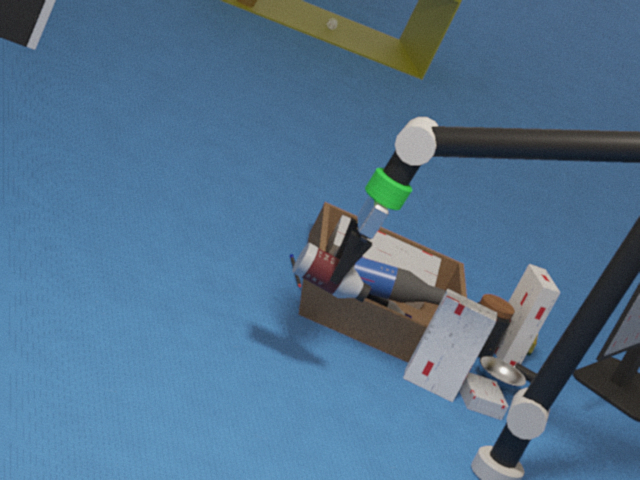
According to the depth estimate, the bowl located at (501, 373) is 3.29 m from the camera.
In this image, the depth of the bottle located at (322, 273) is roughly 2.84 m.
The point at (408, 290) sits 3.18 m from the camera.
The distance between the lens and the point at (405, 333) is 3.14 m.
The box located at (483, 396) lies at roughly 3.10 m from the camera.
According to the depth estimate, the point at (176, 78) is 4.02 m from the camera.
